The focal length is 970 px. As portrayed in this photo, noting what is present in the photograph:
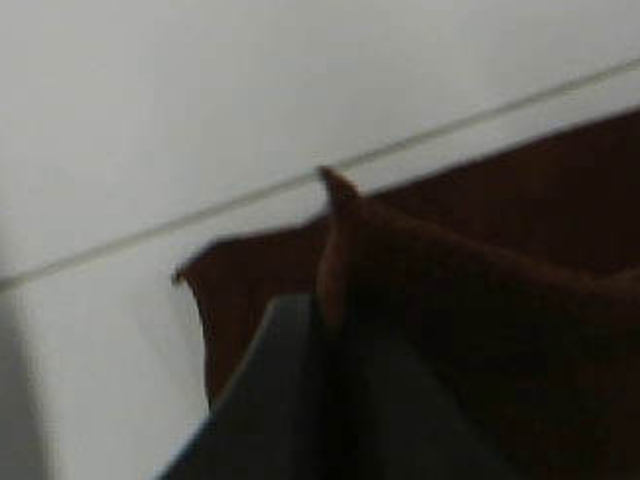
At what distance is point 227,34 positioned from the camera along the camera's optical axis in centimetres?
52.8

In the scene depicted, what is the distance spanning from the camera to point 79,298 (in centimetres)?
48.0

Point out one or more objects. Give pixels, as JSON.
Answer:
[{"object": "towel", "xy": [583, 331]}]

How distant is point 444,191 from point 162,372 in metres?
0.162

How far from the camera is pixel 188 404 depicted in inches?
18.15

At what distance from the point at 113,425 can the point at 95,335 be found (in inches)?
1.70

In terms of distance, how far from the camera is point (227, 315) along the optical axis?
1.553 feet

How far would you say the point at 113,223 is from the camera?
0.493 meters

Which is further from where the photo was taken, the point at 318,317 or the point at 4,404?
the point at 4,404

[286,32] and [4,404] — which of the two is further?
[286,32]

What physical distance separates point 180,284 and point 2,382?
9.1cm

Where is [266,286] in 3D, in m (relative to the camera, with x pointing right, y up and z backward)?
(-0.026, -0.022, -0.478)

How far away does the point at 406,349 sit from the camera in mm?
103

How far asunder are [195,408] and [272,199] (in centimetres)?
10.7

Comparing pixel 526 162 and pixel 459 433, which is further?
pixel 526 162

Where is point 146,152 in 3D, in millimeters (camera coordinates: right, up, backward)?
(-90, 46, -505)

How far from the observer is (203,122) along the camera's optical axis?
0.510 meters

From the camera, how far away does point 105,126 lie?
0.511 metres
